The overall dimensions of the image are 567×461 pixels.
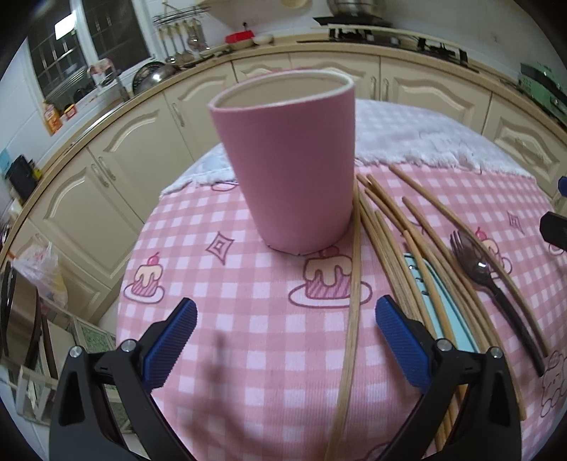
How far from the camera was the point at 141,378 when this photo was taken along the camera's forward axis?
0.174ft

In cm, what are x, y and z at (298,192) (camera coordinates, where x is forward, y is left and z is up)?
(11.3, -0.7, 2.4)

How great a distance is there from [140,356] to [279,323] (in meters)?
0.088

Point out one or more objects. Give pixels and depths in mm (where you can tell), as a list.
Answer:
- pink cup [289, 163]: 99 mm
- black handle [496, 287]
- pink checked cloth [247, 319]: 136 mm
- plastic bag [38, 269]
- light blue flat utensil [447, 304]: 114 mm

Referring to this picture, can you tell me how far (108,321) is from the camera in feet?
2.878

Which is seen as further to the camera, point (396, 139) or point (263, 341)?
point (396, 139)

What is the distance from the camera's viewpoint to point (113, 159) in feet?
2.274

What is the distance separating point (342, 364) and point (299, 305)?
0.047 meters

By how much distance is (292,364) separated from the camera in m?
0.115

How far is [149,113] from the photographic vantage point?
0.732 m

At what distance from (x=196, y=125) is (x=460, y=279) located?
119.6 cm

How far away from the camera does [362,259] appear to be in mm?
149

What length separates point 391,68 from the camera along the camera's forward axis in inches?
20.21

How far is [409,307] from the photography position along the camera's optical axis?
0.119 meters

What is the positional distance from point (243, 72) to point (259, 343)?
1246mm

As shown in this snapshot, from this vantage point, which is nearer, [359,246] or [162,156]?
[359,246]

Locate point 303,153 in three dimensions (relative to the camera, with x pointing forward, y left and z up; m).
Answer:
(0.095, -0.008, 0.038)

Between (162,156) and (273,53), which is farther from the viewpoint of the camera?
(162,156)
